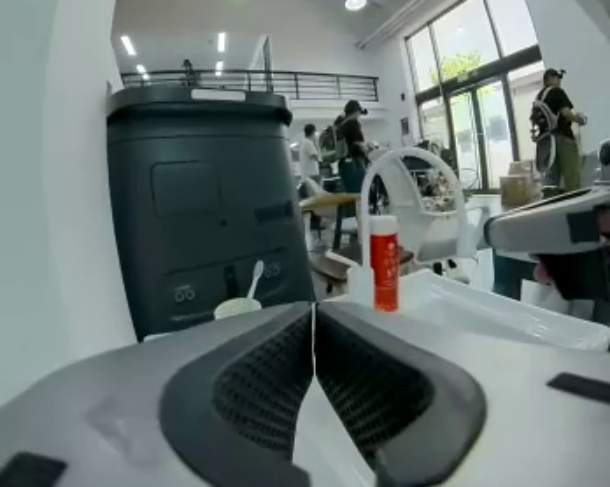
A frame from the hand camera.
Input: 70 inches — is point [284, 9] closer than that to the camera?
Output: no
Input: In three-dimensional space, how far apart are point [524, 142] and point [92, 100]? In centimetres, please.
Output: 595.5
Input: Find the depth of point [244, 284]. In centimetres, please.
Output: 69.1
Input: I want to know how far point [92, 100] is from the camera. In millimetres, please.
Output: 343
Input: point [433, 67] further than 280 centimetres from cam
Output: yes
